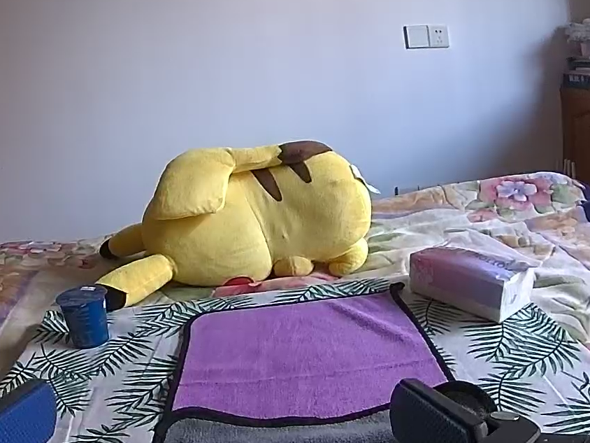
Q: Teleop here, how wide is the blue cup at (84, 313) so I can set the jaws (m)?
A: Just about 0.058 metres.
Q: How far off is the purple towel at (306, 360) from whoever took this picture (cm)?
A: Looks like 57.1 centimetres.
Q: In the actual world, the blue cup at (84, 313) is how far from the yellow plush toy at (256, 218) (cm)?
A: approx 34.2 centimetres
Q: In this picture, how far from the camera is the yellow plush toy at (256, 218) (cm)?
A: The yellow plush toy at (256, 218) sits about 85.8 centimetres away.
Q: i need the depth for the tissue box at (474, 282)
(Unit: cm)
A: 60.5 centimetres, roughly.
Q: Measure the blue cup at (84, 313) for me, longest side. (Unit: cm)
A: Approximately 8.2 centimetres.
